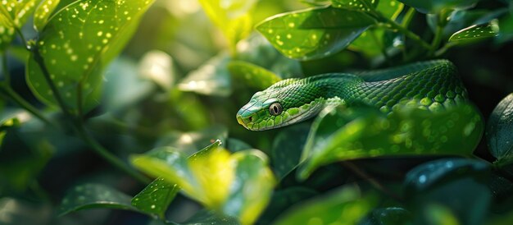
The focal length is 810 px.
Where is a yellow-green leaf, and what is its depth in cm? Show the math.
Location: (314, 31)
Opposite edges: (265, 36), (374, 23)
Apparent size = √((374 − 265)² + (36 − 23)²) = 110 px
True size ≈ 6.0 cm
Distance = focal length × true size ÷ apparent size = 810 × 6.0 ÷ 110 = 44.2 cm
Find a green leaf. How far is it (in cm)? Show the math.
Location: (390, 135)
Opposite edges: (306, 141), (482, 126)
Apparent size = √((482 − 306)² + (141 − 126)²) = 177 px
True size ≈ 7.3 cm
Distance = focal length × true size ÷ apparent size = 810 × 7.3 ÷ 177 = 33.4 cm
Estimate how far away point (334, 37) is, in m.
0.44
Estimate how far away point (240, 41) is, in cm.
55.1
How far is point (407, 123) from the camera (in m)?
0.33
